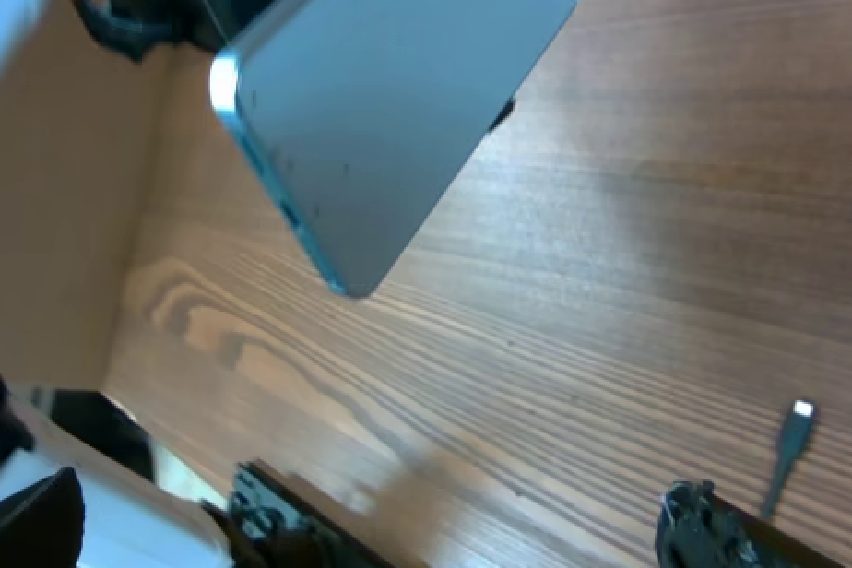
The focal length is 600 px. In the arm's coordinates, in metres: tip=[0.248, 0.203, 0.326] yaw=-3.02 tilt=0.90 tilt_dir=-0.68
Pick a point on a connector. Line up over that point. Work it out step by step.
Connector: pixel (793, 426)
Where the gripper would land: (756, 423)
Offset right in the image ≈ 0.018 m
Offset up in the image ≈ -0.001 m
Image right, in the arm's axes = (cos(yaw), sin(yaw)) = (cos(-3.02), sin(-3.02)) = (-0.993, -0.121)
Image up, in the arm's axes = (-sin(yaw), cos(yaw)) = (0.121, -0.993)
Move = offset right × image right + offset up × image up = 0.018 × (-0.993, -0.121) + (-0.001) × (0.121, -0.993) = (-0.018, -0.001) m
Target = tip + move = (0.248, 0.203) + (-0.018, -0.001) = (0.230, 0.202) m
Distance to move = √((-0.018)² + (-0.001)²) = 0.018 m
Lined up to begin with (within 0.02 m)? 0.018 < 0.02, so yes
